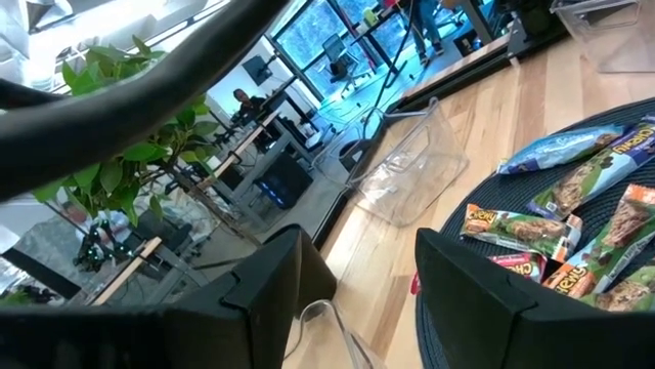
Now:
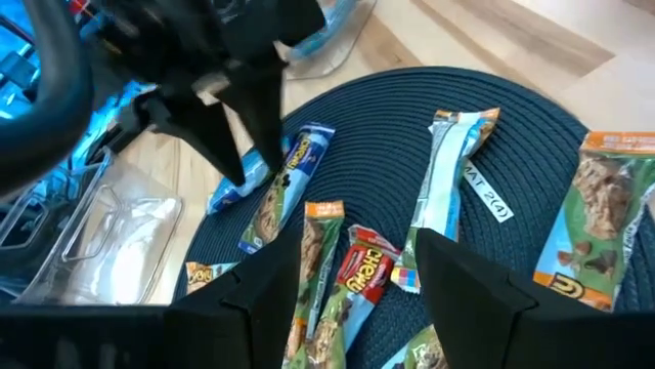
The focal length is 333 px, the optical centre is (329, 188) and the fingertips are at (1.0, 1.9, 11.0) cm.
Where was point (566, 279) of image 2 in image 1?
out of view
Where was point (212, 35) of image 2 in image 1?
out of view
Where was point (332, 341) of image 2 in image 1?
[637, 299]
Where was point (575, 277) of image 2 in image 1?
out of view
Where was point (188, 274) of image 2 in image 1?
[468, 212]
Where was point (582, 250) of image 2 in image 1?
out of view
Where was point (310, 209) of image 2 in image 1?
[634, 192]
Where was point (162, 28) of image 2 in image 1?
out of view
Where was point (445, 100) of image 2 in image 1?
out of view
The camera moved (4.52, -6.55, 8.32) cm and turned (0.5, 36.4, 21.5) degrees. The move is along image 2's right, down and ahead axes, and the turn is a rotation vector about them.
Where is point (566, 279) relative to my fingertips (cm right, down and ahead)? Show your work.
Match in image 1: out of view, so can't triangulate
Depth ≈ 13.8 cm
Right of the camera ≈ 10.0 cm
Down from the camera ≈ 3.8 cm
Offset = (right, down, depth) - fingertips = (10.0, 3.8, 13.8) - (1.0, 1.9, 11.0) = (9.0, 1.9, 2.8) cm
Between the fingers? no
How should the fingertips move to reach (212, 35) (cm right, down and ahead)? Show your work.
Match in image 1: out of view, so can't triangulate
Depth ≈ 20.3 cm
Right of the camera = (x - centre x) · depth / focal length = (212 - 329) · 20.3 / 333 = -7.1 cm
Down from the camera = (y - centre y) · depth / focal length = (35 - 188) · 20.3 / 333 = -9.3 cm
Offset = (right, down, depth) - fingertips = (-7.1, -9.3, 20.3) - (1.0, 1.9, 11.0) = (-8.1, -11.2, 9.3) cm
Between the fingers? no
